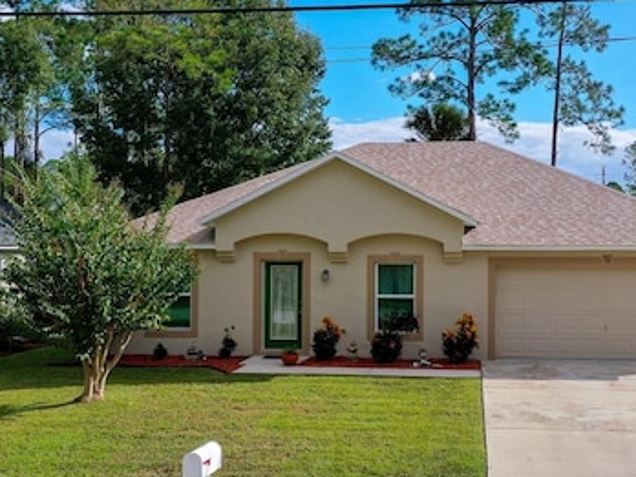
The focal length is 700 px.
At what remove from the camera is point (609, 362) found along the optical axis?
14494 mm

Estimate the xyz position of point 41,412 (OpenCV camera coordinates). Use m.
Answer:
(-4.28, 2.72, 11.57)

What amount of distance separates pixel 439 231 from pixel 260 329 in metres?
4.65

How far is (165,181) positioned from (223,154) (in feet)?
10.4

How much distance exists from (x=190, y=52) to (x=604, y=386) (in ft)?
90.7

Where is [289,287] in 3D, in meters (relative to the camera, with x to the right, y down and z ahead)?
(-0.61, 1.12, 16.08)

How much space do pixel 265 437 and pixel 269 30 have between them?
95.2 ft

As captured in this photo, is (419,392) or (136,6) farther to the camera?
(136,6)

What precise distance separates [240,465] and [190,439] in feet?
4.39

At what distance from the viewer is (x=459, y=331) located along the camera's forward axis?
1463cm

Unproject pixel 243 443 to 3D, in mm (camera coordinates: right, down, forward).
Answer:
(-963, 2736, 9539)

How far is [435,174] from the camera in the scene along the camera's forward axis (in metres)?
18.7

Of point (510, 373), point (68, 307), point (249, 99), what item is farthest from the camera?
point (249, 99)

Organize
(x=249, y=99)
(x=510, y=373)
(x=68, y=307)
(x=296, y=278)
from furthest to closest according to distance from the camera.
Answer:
(x=249, y=99) > (x=296, y=278) > (x=510, y=373) > (x=68, y=307)

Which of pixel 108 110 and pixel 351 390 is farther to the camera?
pixel 108 110

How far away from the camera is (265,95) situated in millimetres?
33781

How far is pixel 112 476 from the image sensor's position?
8.72 meters

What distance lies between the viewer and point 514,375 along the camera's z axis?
1334 cm

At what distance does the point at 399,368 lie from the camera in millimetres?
14223

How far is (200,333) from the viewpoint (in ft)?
53.9

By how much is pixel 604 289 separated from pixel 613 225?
1.46m

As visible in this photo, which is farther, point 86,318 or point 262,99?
point 262,99

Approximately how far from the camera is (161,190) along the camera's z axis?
34.2 metres
